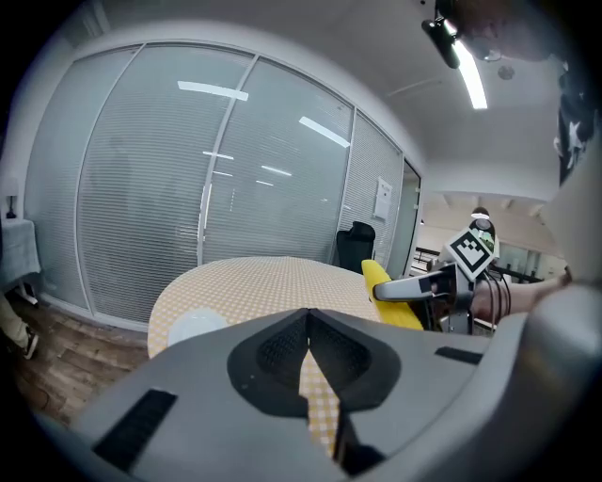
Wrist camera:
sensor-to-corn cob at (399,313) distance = 14.7cm
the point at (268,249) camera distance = 103.2cm
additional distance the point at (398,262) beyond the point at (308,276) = 155.5cm
